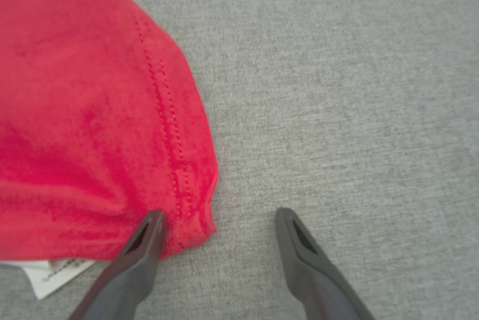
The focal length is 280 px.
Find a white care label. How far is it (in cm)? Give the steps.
Pixel: (53, 274)
Edges: (45, 261), (46, 296)
Span in the image = √((46 - 45)² + (296 - 261)²) = 35 px
True span ≈ 1.2 cm
Distance from the camera = focal length · true span / span in the image = 280 · 1.2 / 35 = 9.6 cm
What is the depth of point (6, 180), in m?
0.102
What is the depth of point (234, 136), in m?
0.111
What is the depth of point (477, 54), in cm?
12.7
